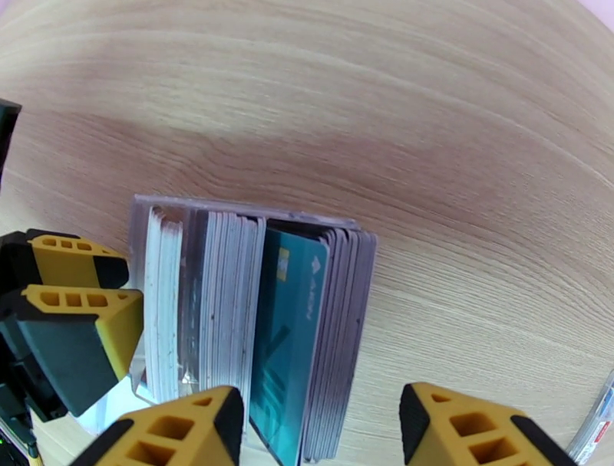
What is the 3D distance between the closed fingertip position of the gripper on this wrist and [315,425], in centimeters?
1.3

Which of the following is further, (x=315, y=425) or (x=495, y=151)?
(x=495, y=151)

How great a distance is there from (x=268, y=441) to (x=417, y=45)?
8.67 inches

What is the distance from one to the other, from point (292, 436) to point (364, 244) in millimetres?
71

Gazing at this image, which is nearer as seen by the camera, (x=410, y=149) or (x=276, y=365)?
(x=276, y=365)

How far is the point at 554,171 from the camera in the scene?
0.162 m

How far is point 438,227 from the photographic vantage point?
0.168 meters

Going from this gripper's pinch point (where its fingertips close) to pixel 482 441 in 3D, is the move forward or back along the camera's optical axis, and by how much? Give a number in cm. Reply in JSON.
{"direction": "back", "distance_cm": 3.6}

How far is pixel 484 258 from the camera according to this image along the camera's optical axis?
16.8 cm

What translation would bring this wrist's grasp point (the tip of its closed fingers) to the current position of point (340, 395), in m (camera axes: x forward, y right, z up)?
(0.005, 0.005, 0.000)

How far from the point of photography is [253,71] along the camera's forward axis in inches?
6.52

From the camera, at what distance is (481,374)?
172mm

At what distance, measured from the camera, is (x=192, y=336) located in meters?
0.119

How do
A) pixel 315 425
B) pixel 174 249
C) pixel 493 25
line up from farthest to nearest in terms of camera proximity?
1. pixel 493 25
2. pixel 174 249
3. pixel 315 425

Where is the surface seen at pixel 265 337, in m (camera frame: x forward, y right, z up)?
(0.115, -0.019, -0.036)

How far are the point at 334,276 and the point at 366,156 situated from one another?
96mm

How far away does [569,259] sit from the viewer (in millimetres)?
165

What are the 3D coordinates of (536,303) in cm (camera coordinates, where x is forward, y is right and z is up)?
(16.8, 14.1, -4.1)

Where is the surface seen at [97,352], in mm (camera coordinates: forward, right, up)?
(100, -88, -45)

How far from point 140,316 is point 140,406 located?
0.100 m

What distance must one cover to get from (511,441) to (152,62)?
0.253 meters

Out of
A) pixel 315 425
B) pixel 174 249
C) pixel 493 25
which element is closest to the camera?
pixel 315 425

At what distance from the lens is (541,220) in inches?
6.48

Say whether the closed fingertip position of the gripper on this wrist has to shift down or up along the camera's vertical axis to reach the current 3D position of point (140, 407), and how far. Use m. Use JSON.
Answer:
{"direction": "down", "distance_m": 0.067}

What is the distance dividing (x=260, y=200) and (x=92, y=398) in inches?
5.28

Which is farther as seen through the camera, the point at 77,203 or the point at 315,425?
the point at 77,203

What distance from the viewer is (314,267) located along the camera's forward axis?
94mm
